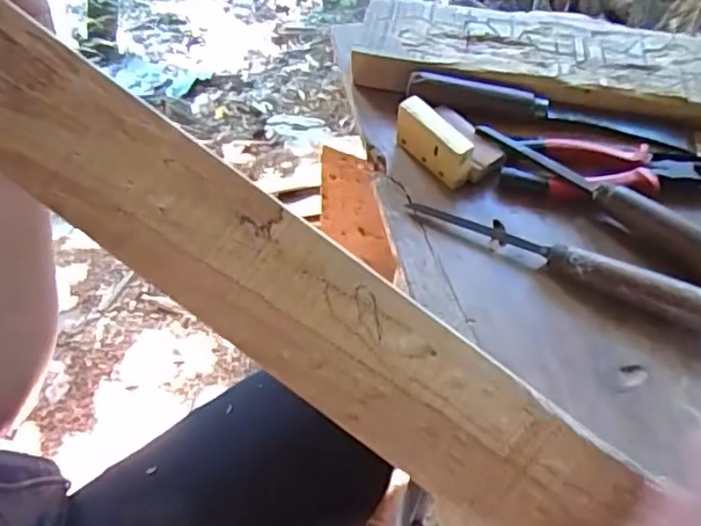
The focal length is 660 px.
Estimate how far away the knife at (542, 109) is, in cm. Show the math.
Edges: (407, 83), (689, 138)
Actual size across the view ≈ 26.9 cm
Size in pixels = sqrt((689 - 407)^2 + (138 - 83)^2) = 287 px
Distance from the camera = focal length * actual size / size in pixels = 660 * 26.9 / 287 = 61.9 cm
